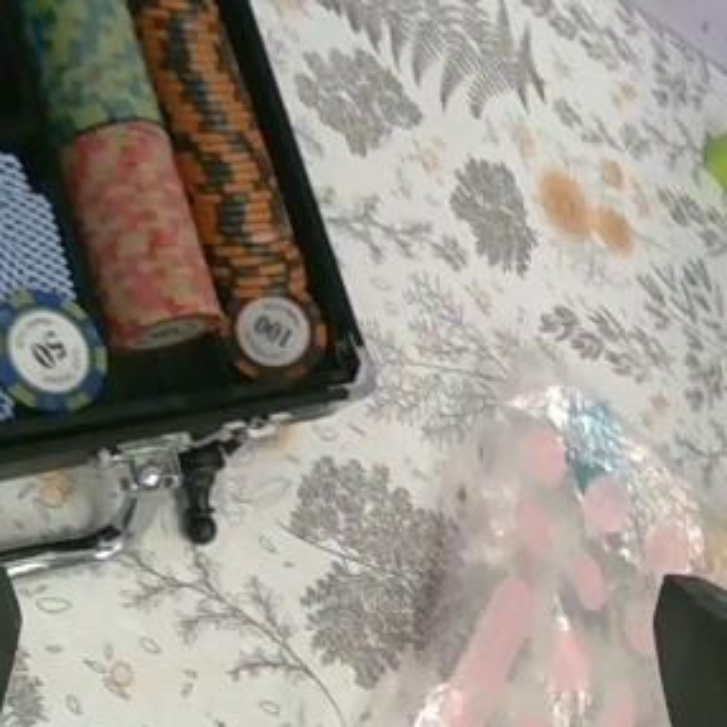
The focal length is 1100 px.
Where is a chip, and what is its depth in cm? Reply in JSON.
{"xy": [44, 346], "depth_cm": 33.7}
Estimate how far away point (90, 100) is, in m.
0.357
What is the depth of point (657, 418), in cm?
58.4
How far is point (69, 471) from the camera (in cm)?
36.4
